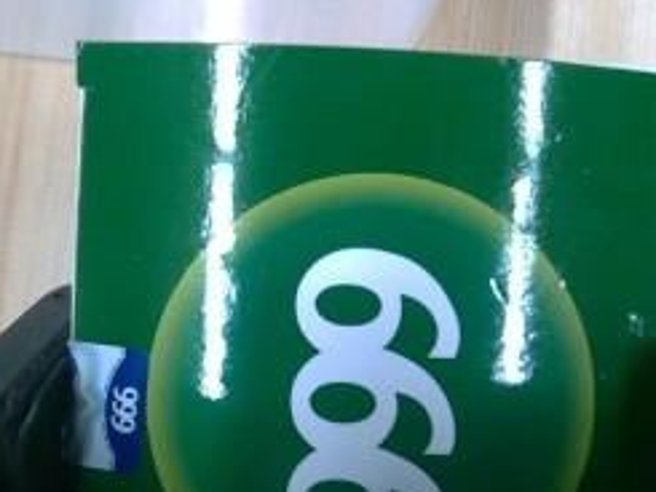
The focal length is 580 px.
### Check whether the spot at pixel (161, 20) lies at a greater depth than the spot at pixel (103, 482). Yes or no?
Yes.

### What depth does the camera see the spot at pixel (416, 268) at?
2.9 inches.

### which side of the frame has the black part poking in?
It's on the left side.

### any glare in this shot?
Yes, two bright streaks.

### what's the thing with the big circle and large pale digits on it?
It's a green box.

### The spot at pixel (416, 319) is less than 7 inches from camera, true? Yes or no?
Yes.

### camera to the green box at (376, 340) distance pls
2.8 inches.

